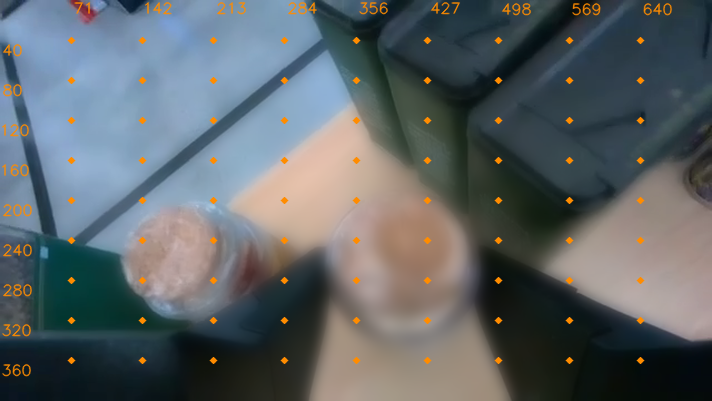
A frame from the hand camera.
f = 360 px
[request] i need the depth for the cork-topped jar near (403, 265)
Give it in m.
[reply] 0.086 m
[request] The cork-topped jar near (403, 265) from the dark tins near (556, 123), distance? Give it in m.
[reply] 0.044 m
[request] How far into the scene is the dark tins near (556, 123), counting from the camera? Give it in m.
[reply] 0.067 m
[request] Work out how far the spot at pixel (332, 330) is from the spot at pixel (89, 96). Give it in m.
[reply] 2.250 m
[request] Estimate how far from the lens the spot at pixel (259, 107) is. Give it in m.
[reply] 1.470 m
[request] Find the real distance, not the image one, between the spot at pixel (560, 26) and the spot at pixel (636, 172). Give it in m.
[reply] 0.036 m
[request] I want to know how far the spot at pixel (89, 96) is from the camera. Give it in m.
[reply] 1.825 m
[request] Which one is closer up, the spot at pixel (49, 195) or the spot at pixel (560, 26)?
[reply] The spot at pixel (560, 26)
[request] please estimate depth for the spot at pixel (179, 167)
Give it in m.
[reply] 1.474 m
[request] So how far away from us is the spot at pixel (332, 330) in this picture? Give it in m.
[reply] 0.147 m
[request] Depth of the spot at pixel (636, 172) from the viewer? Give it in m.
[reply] 0.061 m
